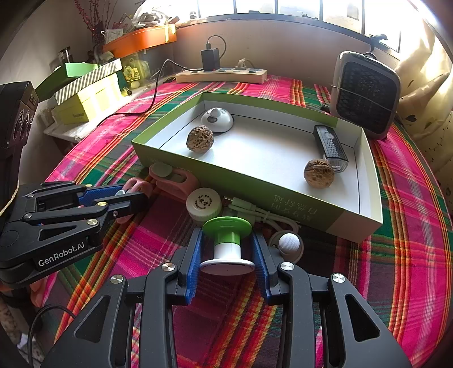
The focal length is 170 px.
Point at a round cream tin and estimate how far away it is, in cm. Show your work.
Location: (203, 204)
Edge pixels: (188, 213), (219, 195)
Apparent size = sqrt((219 - 188)**2 + (213 - 195)**2) = 36 px
Real size ~ 2.7 cm
Distance = focal length * real size / apparent size = 170 * 2.7 / 36 = 12.8 cm
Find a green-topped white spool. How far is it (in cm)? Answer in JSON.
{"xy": [228, 243], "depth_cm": 10.1}
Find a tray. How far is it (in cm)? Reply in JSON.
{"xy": [241, 181], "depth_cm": 12.3}
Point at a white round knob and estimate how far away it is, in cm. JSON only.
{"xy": [217, 120], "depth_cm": 20.6}
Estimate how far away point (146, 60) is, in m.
0.417
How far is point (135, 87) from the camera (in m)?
0.470
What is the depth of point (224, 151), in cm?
19.0
